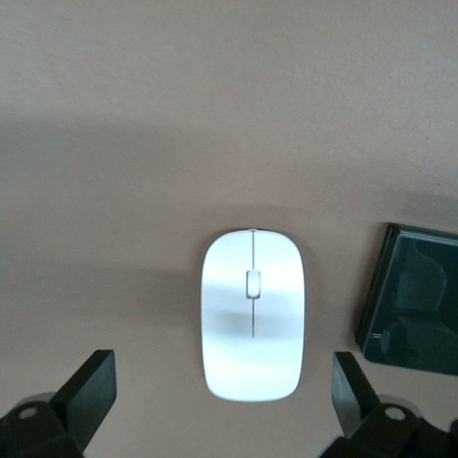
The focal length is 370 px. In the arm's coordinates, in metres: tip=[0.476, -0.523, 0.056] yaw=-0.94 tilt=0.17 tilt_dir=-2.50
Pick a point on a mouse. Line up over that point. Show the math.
Mouse: at (252, 315)
Where the gripper would land: (228, 330)
Gap right in the picture ≈ 0.014 m
Gap up in the picture ≈ 0.009 m
Picture right, in the arm's axes = (cos(yaw), sin(yaw)) = (cos(-0.94), sin(-0.94)) = (0.590, -0.808)
Picture up, in the arm's axes = (-sin(yaw), cos(yaw)) = (0.808, 0.590)
Move = gap right × picture right + gap up × picture up = 0.014 × (0.590, -0.808) + 0.009 × (0.808, 0.590) = (0.016, -0.006) m
New position = tip + move = (0.476, -0.523) + (0.016, -0.006) = (0.492, -0.529) m
Distance to move = √(0.016² + (-0.006)²) = 0.017 m
Lined up before moving (within 0.02 m)? 0.017 < 0.02, so yes
